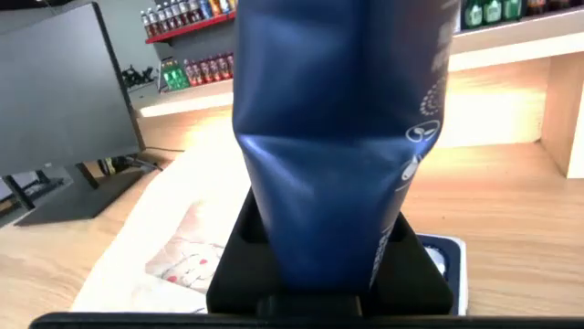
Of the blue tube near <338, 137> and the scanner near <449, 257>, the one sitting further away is the scanner.
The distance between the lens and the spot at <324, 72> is 4.4 cm.
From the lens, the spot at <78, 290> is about 43.2 cm away.
